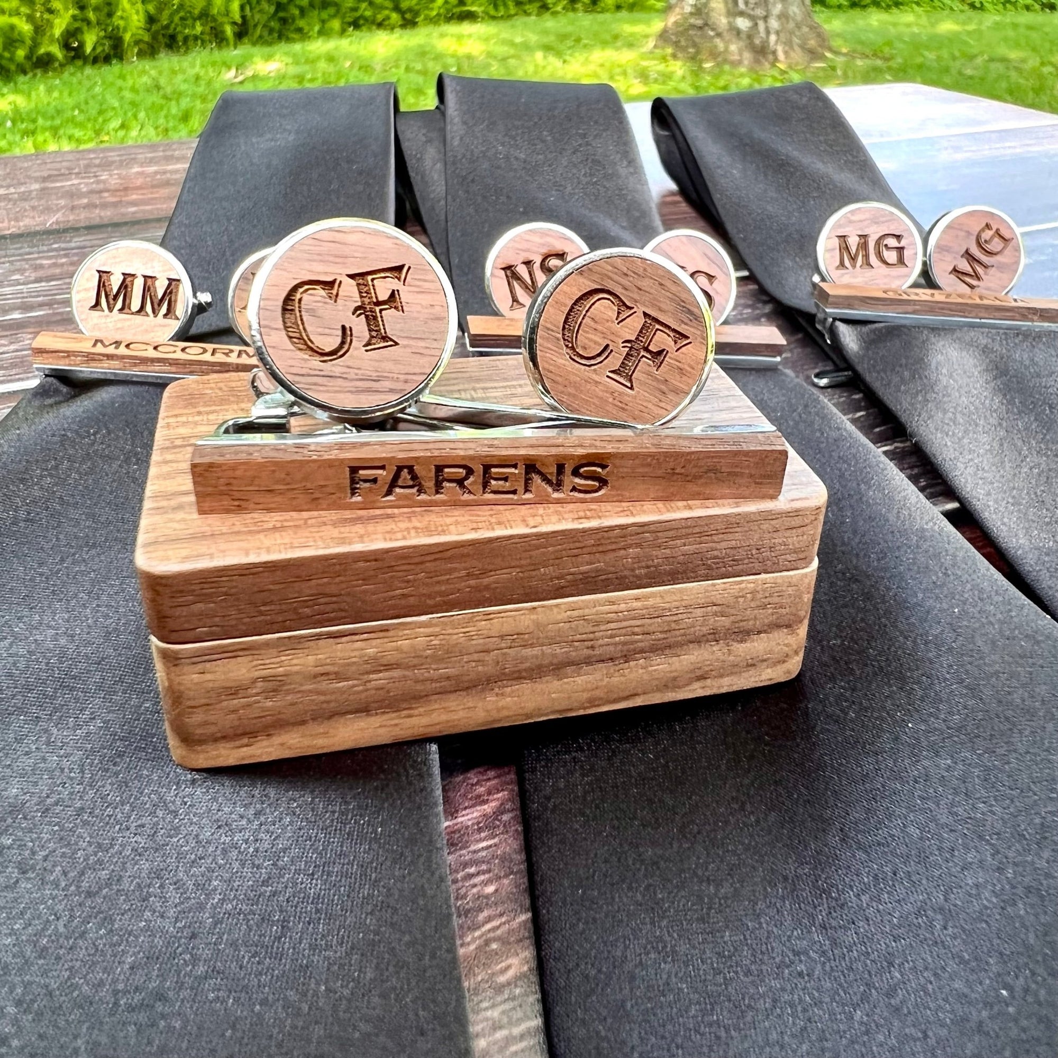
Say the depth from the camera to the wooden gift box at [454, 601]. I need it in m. Approx. 0.145 metres
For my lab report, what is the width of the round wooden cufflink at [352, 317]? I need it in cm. Approx. 2.0 centimetres
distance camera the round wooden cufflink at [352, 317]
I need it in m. Approx. 0.145 metres
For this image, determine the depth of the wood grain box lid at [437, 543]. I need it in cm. Approx. 14.1 centimetres
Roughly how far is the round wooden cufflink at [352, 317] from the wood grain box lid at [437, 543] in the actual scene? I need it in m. Approx. 0.025 metres
